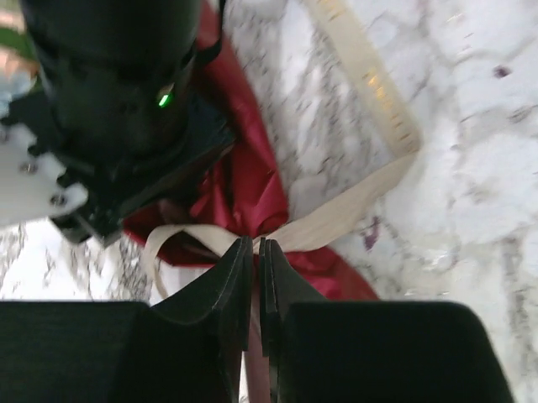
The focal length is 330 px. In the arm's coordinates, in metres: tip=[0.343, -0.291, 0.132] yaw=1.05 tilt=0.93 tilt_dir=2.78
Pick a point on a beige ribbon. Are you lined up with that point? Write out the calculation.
Beige ribbon: at (311, 232)
Going straight down, the gripper lands at: (293, 235)
Offset right in the image ~ 0.017 m
Offset up in the image ~ 0.003 m
Image right, in the arm's axes = (cos(yaw), sin(yaw)) = (cos(1.05), sin(1.05)) = (0.498, 0.867)
Image up, in the arm's axes = (-sin(yaw), cos(yaw)) = (-0.867, 0.498)
Move = offset right * image right + offset up * image up = 0.017 * (0.498, 0.867) + 0.003 * (-0.867, 0.498) = (0.006, 0.016) m
Goal = tip + move = (0.343, -0.291) + (0.006, 0.016) = (0.349, -0.275) m
Length of the move = sqrt(0.006**2 + 0.016**2) = 0.017 m
Lined up (within 0.02 m)? 0.017 < 0.02, so yes
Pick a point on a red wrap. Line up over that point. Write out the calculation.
Red wrap: at (241, 199)
Going straight down, the gripper lands at: (293, 235)
Offset right in the image ~ -0.026 m
Offset up in the image ~ 0.025 m
Image right, in the arm's axes = (cos(yaw), sin(yaw)) = (cos(1.05), sin(1.05)) = (0.498, 0.867)
Image up, in the arm's axes = (-sin(yaw), cos(yaw)) = (-0.867, 0.498)
Move = offset right * image right + offset up * image up = -0.026 * (0.498, 0.867) + 0.025 * (-0.867, 0.498) = (-0.035, -0.010) m
Goal = tip + move = (0.343, -0.291) + (-0.035, -0.010) = (0.308, -0.301) m
Length of the move = sqrt((-0.035)**2 + (-0.010)**2) = 0.036 m
Lined up to begin with (within 0.02 m)? 0.036 >= 0.02, so no
